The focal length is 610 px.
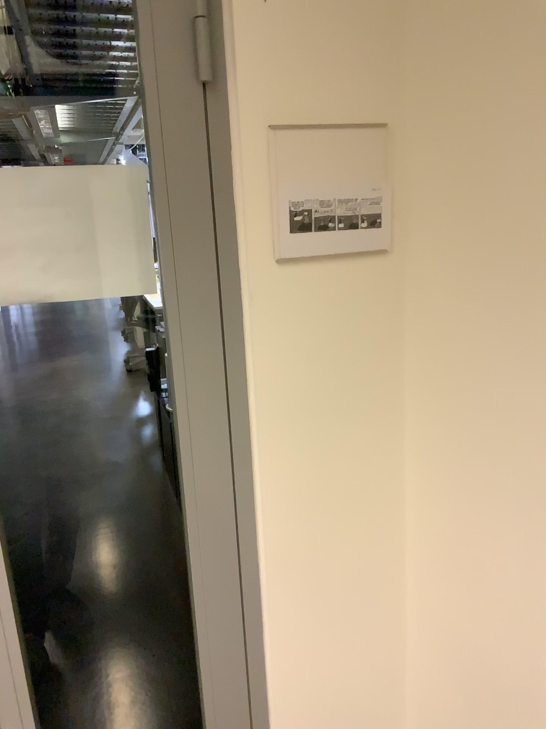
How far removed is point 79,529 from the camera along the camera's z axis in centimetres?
310

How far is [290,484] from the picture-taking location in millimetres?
1132

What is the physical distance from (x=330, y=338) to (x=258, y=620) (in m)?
0.57

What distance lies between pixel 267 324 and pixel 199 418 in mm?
204

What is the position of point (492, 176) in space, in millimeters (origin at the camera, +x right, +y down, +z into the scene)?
(309, -252, 850)

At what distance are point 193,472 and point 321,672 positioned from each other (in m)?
0.53

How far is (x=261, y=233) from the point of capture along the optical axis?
1.01 meters

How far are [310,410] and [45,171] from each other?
23.7 inches

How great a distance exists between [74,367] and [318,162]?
1.58m

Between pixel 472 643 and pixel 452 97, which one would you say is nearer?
pixel 452 97

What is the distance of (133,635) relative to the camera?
92.6 inches

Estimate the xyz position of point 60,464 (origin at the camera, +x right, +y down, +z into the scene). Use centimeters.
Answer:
(-81, 41, 231)

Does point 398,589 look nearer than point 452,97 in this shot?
No

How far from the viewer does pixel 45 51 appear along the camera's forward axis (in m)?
2.16

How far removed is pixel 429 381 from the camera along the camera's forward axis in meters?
1.08

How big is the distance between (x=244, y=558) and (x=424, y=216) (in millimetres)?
711

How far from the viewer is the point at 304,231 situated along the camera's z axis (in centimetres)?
103

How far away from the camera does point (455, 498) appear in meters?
1.04

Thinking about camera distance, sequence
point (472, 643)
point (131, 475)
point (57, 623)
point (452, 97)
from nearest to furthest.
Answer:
point (452, 97)
point (472, 643)
point (57, 623)
point (131, 475)

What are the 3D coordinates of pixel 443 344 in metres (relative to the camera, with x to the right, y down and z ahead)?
(0.29, -0.02, 1.02)

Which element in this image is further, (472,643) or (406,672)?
(406,672)

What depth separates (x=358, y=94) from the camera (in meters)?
1.01

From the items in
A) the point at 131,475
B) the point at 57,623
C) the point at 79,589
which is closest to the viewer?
the point at 57,623
